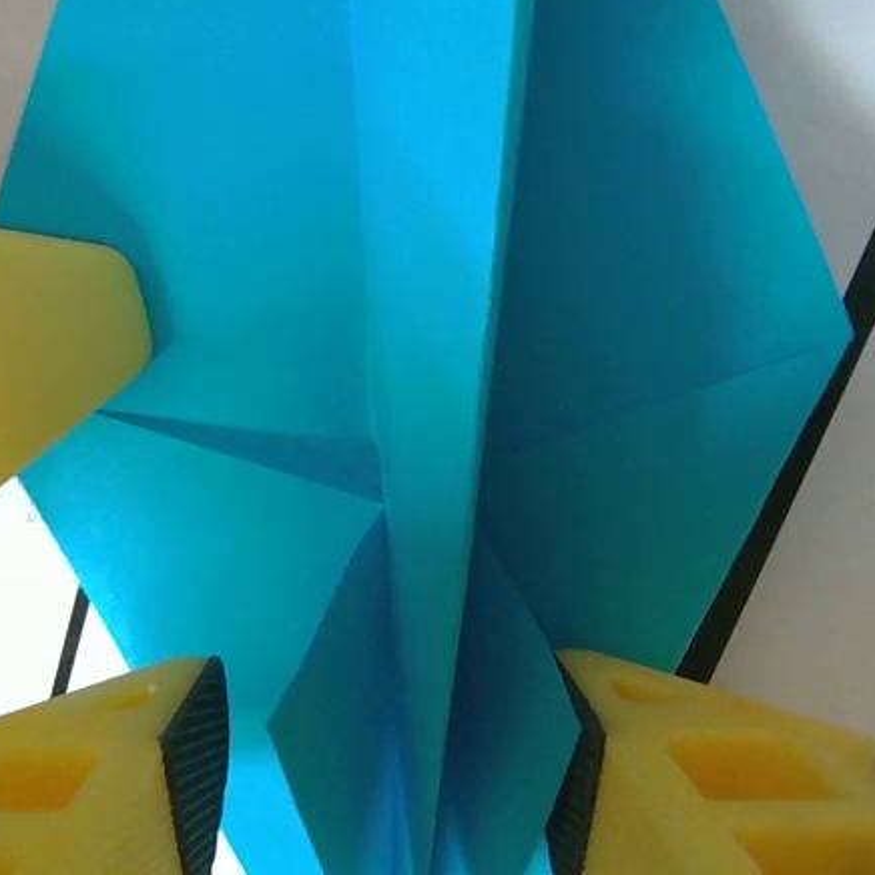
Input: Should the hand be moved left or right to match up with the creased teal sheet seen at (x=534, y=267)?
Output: right
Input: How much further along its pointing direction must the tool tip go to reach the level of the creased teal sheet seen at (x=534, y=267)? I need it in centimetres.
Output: 1.7 cm
